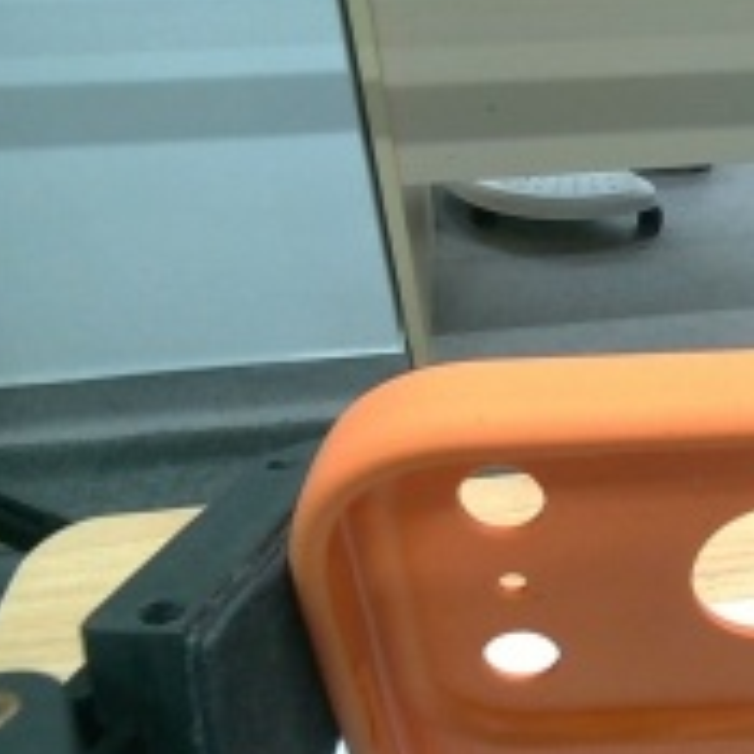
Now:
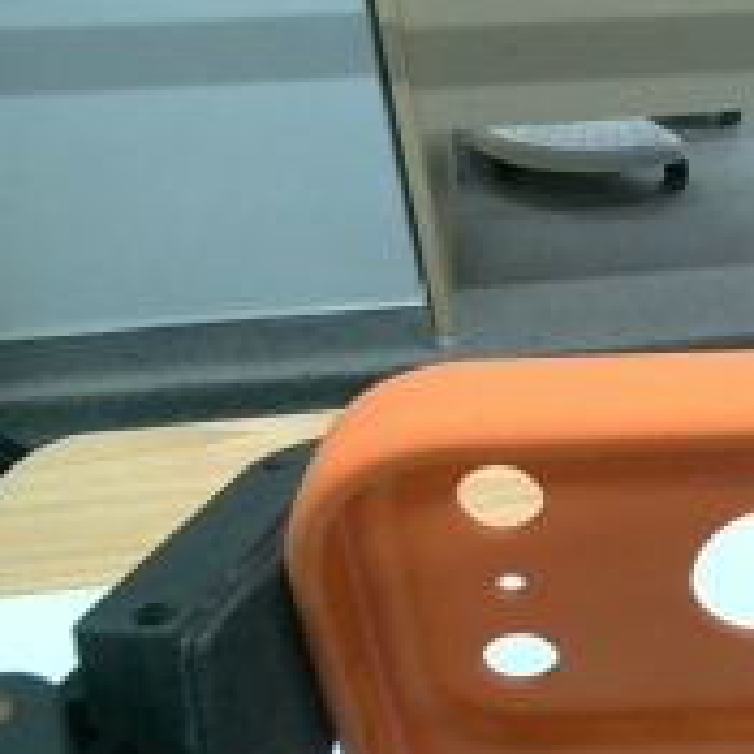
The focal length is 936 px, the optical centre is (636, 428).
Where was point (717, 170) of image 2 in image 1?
[690, 216]
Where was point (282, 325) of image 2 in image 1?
[262, 372]
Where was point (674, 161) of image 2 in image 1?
[648, 208]
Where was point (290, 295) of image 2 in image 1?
[271, 342]
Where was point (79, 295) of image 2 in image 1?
[60, 343]
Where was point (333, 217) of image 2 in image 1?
[315, 267]
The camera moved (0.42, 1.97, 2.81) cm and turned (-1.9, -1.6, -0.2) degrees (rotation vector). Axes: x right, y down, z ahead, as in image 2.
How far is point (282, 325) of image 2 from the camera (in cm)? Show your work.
Match in image 1: (262, 372)
Lens distortion: small
Corrected for the turn = (262, 372) rotated by (1.9, 1.6, 0.2) degrees = (291, 340)
Parallax in y = 340 - 325 = 15 px
Pixels from centre = 340 - 428 = -88 px
Depth = (focal length × move down - pixels from centre × move ahead) / parallax = (936 × 1.97 - (-88) × 2.81) / 15 = (1843.92 - (-247.28)) / 15 = 2091.2 / 15 = 139.4 cm
